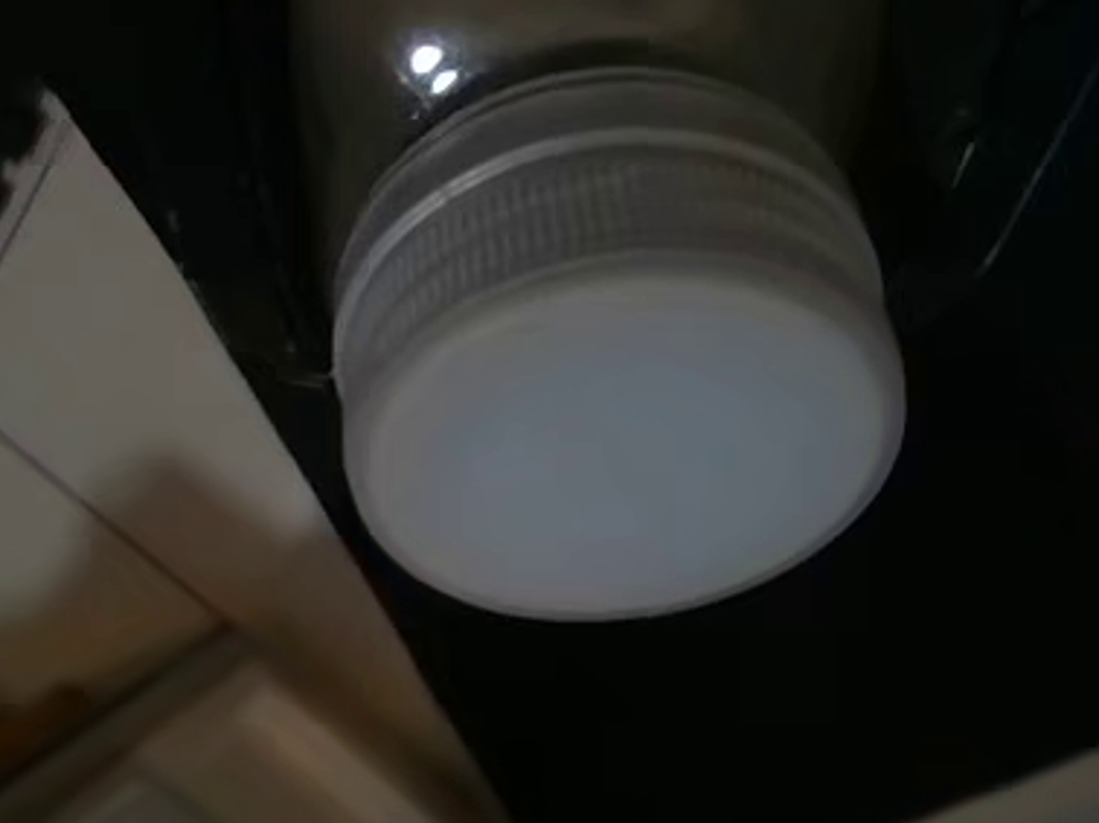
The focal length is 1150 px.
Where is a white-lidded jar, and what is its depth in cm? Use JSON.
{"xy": [620, 367], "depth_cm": 6.2}
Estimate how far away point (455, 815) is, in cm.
72.8
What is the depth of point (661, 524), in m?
0.073
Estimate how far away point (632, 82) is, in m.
0.064
